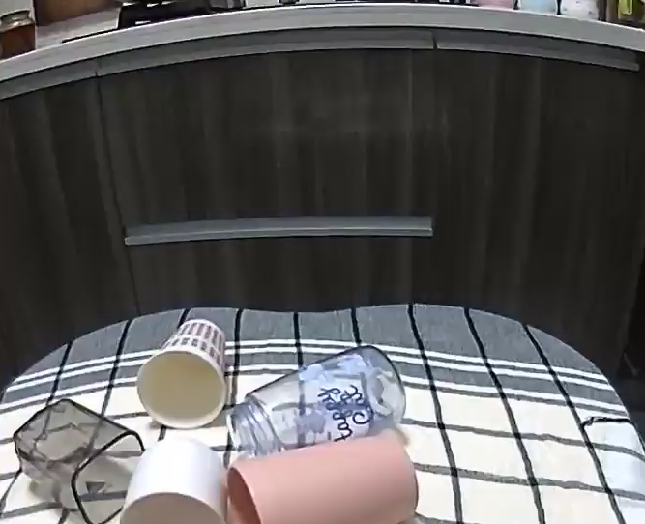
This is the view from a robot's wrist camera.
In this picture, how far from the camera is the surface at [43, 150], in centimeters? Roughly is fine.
110 centimeters.
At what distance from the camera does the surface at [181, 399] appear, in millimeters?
477 millimeters.
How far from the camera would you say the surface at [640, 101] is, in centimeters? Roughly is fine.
95 centimeters.
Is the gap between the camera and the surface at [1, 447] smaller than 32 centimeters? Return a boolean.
False
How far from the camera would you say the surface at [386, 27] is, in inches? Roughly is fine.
38 inches.
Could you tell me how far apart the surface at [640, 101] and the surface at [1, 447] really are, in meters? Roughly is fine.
1.09 meters.
